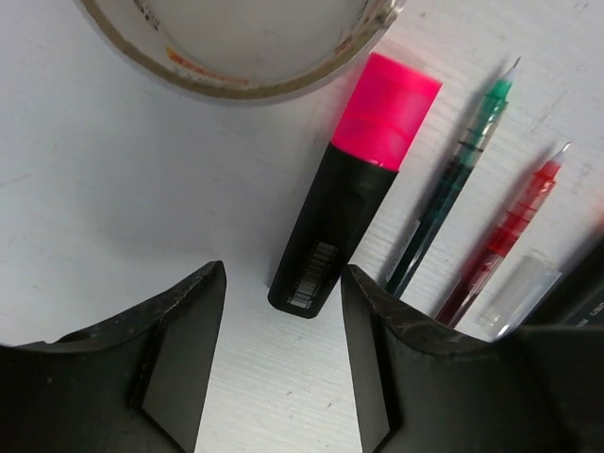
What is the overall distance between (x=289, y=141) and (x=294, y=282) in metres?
0.057

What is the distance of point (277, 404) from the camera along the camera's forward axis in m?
0.196

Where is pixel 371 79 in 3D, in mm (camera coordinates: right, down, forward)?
(24, -48, 118)

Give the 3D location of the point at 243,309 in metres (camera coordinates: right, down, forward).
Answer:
(-0.024, 0.036, 0.171)

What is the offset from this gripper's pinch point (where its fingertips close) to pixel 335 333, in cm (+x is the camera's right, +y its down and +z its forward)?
(2.5, 3.3, 2.8)

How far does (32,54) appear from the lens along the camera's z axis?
0.128 m

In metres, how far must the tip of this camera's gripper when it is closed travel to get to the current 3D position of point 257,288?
0.023

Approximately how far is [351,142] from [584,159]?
9.6cm

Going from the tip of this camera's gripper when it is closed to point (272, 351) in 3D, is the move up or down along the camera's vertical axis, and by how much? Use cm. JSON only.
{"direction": "down", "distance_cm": 4.3}

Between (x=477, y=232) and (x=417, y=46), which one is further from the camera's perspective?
(x=477, y=232)

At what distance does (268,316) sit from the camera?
17.3cm

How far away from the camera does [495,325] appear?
17.5cm

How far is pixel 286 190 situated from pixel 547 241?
0.114 meters

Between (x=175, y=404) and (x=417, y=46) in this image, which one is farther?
(x=417, y=46)

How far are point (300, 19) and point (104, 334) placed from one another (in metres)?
0.112

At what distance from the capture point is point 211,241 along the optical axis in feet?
0.515

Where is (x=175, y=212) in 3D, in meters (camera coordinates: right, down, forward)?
(-0.049, -0.007, 0.152)

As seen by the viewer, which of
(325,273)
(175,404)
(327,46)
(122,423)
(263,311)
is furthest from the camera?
(263,311)

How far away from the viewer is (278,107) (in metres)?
0.135

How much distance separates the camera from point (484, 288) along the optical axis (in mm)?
168

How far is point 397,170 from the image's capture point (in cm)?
13.2

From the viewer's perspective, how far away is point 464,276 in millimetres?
160

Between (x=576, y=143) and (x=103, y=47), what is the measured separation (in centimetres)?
17.8

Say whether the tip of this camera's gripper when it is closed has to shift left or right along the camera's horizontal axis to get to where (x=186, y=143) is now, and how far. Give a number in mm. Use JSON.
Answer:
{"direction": "left", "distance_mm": 36}

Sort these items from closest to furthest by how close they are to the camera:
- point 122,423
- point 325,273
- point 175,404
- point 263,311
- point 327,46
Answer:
point 122,423, point 175,404, point 327,46, point 325,273, point 263,311

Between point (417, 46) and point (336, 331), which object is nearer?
point (417, 46)

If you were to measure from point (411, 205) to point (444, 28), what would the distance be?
0.210 feet
